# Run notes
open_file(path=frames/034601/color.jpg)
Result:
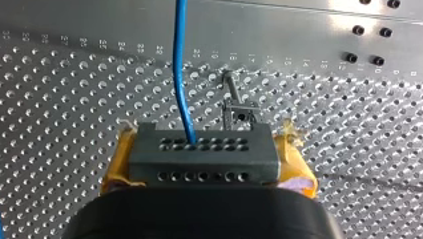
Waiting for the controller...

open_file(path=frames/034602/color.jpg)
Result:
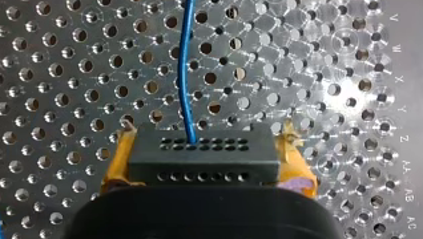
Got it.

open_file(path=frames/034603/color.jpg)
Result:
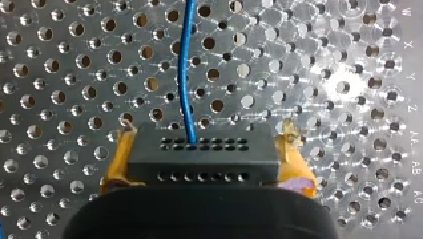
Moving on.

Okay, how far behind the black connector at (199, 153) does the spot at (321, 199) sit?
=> 0.151 m
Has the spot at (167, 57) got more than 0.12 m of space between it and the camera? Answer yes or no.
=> Yes
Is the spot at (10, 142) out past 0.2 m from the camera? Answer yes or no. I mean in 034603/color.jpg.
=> Yes
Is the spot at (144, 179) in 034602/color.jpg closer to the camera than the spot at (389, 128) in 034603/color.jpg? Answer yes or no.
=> Yes
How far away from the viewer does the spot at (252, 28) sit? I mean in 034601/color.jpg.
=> 0.420 m
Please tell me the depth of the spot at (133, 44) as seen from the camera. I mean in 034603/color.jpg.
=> 0.248 m
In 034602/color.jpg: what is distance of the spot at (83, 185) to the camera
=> 0.272 m
